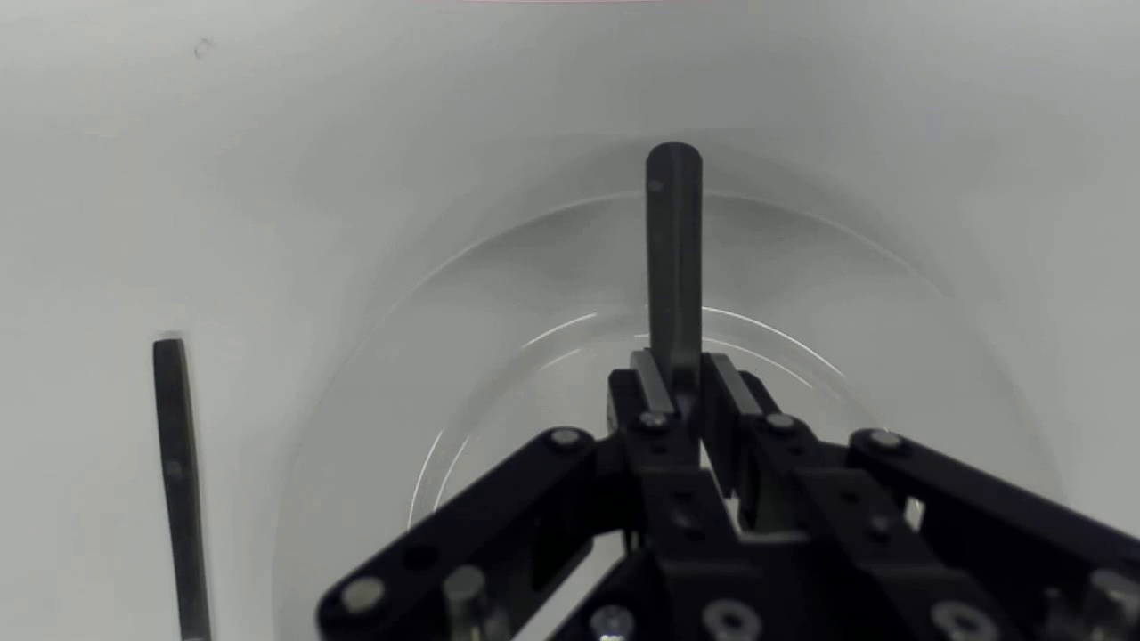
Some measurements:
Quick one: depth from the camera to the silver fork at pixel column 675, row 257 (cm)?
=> 16.4 centimetres.
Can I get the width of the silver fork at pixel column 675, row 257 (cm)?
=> 1.5 centimetres.
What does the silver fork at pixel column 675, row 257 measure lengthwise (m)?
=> 0.065 metres.
